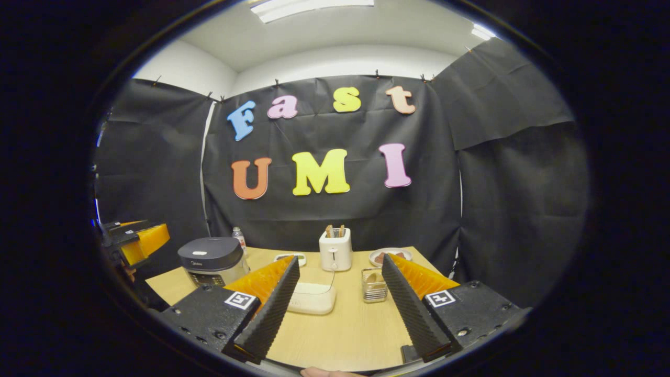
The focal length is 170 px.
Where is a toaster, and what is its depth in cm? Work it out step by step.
Pixel: (335, 250)
Endpoints: (319, 248), (352, 248)
Apparent span = 352 - 319 = 33 px
True span ≈ 13.3 cm
Depth = focal length × true span / apparent span = 170 × 13.3 / 33 = 68.5 cm
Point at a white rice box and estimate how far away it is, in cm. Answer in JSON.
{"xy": [313, 298], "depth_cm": 34.9}
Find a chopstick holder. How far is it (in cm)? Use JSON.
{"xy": [374, 285], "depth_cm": 38.9}
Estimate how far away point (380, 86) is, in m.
1.037
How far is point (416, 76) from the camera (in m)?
1.025
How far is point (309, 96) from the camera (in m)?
1.055
